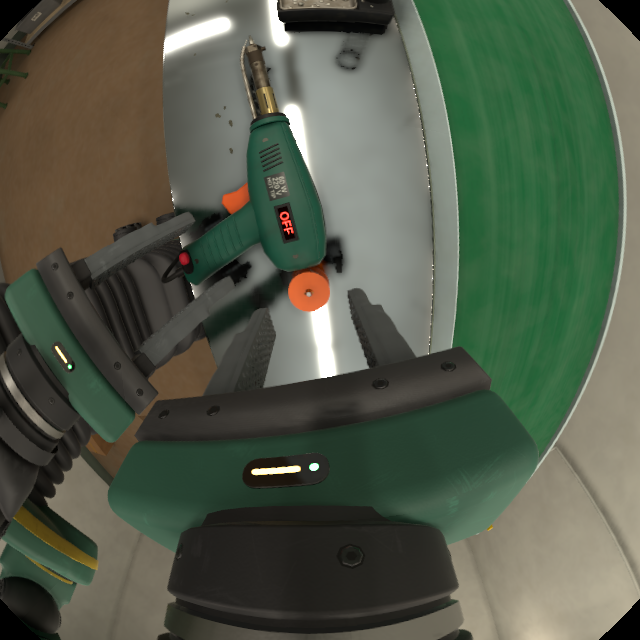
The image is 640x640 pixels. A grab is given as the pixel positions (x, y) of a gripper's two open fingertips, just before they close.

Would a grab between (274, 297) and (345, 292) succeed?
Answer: Yes

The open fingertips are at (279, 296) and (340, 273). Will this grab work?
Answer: Yes

